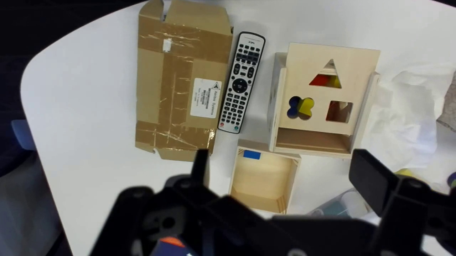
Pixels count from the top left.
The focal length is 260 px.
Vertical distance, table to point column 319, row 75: 0.106 m
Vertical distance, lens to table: 0.523 m
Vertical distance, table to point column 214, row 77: 0.055 m
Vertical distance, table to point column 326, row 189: 0.000 m
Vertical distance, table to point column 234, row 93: 0.025 m
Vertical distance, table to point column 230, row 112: 0.026 m
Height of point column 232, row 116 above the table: 0.026 m
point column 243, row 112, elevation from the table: 0.025 m
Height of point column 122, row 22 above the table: 0.000 m
